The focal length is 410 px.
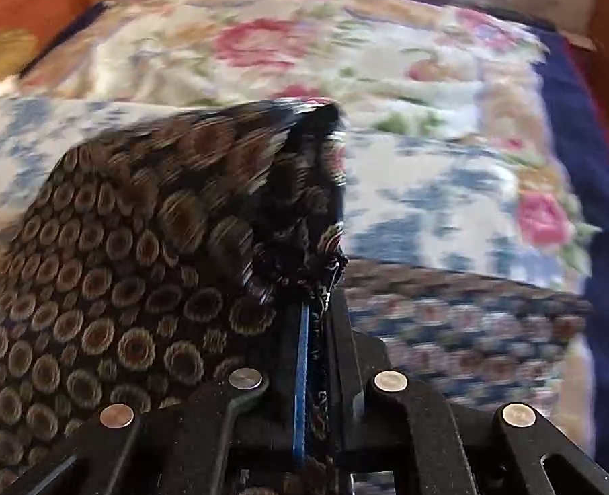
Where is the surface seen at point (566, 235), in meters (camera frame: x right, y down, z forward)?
(0.409, -0.006, 0.551)

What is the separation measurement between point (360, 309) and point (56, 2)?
50.68 inches

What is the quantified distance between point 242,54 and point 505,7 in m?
1.361

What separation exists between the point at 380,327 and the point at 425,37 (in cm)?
96.2

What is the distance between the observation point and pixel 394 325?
0.191 meters

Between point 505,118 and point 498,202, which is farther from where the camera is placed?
point 505,118

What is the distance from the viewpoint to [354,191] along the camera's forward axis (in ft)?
0.858

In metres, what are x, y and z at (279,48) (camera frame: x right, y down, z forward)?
(-0.061, -0.471, 0.900)

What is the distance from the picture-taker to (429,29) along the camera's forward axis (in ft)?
3.090

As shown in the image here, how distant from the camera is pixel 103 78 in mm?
816

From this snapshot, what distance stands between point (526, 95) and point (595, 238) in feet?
1.299

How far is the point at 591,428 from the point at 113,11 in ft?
4.912

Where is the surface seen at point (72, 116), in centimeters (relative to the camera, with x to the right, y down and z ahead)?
(-21.7, -11.4, 32.4)

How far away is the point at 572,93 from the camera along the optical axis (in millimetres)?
778

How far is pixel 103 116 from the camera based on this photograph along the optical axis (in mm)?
322

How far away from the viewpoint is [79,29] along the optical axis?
0.978 metres

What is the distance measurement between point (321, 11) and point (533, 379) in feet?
3.616

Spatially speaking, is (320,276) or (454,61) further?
(454,61)

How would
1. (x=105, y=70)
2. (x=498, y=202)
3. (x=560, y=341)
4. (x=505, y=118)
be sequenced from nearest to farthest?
(x=560, y=341), (x=498, y=202), (x=505, y=118), (x=105, y=70)

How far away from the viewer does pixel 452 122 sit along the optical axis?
715 millimetres

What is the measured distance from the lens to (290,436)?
0.224ft

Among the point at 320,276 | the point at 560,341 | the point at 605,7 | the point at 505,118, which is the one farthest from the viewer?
the point at 605,7

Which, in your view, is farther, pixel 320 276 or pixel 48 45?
pixel 48 45
